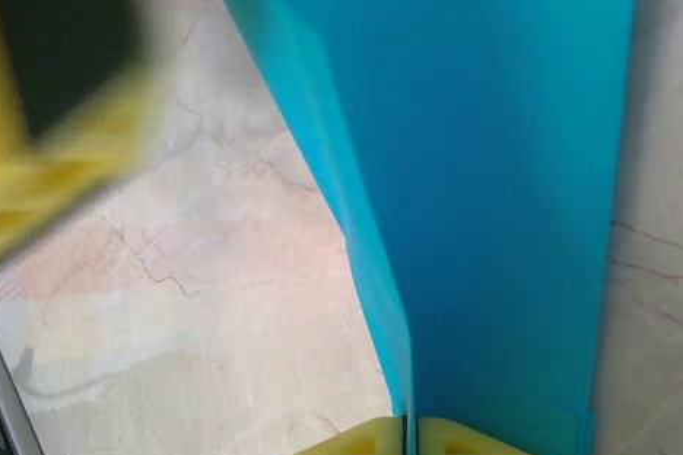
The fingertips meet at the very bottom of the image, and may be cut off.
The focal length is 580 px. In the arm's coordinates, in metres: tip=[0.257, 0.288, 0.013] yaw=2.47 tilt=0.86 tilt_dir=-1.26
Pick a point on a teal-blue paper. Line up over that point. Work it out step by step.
Teal-blue paper: at (434, 28)
Spot straight below the gripper: (435, 440)
Gap right in the picture ≈ 0.009 m
Gap up in the picture ≈ 0.066 m
Picture right, in the arm's axes = (cos(yaw), sin(yaw)) = (cos(2.47), sin(2.47)) = (-0.783, 0.622)
Picture up, in the arm's axes = (-sin(yaw), cos(yaw)) = (-0.622, -0.783)
Move = gap right * picture right + gap up * picture up = 0.009 * (-0.783, 0.622) + 0.066 * (-0.622, -0.783) = (-0.048, -0.046) m
New position = tip + move = (0.257, 0.288) + (-0.048, -0.046) = (0.209, 0.242) m
Distance to move = sqrt((-0.048)^2 + (-0.046)^2) = 0.066 m
Lined up to begin with (within 0.02 m)? 0.066 >= 0.02, so no
